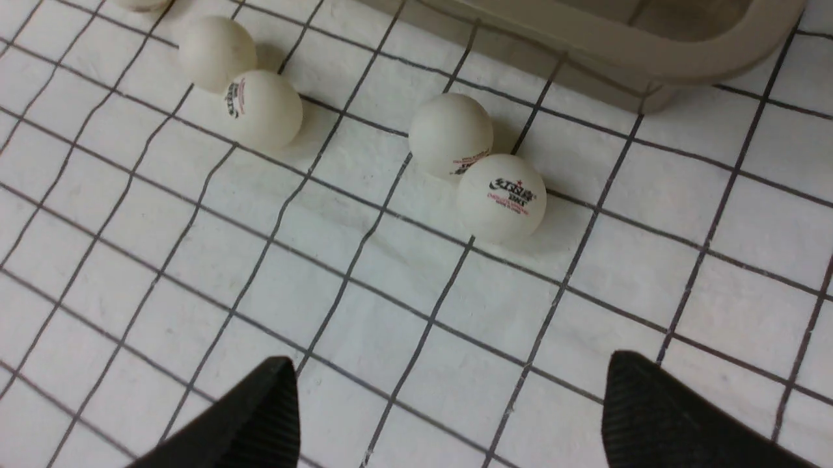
The width across the printed ball at pixel column 502, row 190 works out to 3.8 cm.
For the plain ball at pixel column 452, row 134, the width is 3.9 cm.
